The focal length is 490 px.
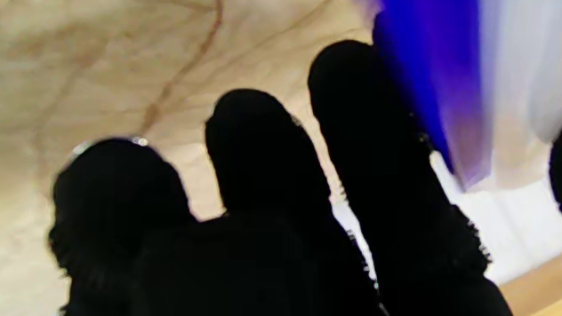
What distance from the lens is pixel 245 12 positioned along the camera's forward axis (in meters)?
0.148

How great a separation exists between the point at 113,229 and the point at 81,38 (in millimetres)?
68

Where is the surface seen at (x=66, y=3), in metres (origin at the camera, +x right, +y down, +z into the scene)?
(-0.049, -0.036, 0.124)

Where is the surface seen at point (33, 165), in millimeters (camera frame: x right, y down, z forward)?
(-83, 3, 185)

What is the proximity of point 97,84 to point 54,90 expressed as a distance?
0.011m

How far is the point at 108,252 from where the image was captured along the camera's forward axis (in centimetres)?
8.8

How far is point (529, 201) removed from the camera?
40.7 centimetres

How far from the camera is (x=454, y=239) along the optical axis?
10.3 cm

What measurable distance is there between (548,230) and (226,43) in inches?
14.25

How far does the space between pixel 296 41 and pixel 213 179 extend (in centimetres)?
10.4

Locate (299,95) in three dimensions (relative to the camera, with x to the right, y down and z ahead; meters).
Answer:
(0.009, -0.027, 0.207)

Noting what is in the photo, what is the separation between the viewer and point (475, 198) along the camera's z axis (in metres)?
0.413

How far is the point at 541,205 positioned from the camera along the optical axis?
1.325 ft

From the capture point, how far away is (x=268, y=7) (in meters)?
0.149

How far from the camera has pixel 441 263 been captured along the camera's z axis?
0.330ft

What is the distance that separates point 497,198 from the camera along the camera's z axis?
411 mm
